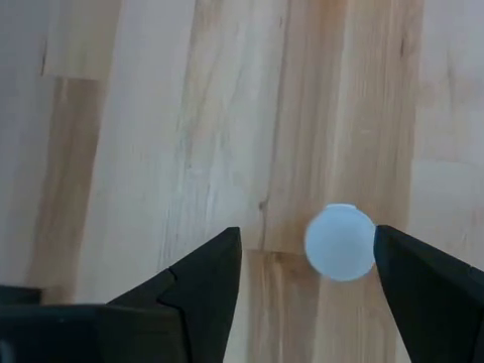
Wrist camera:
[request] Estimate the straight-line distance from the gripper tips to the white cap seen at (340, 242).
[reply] 0.013 meters
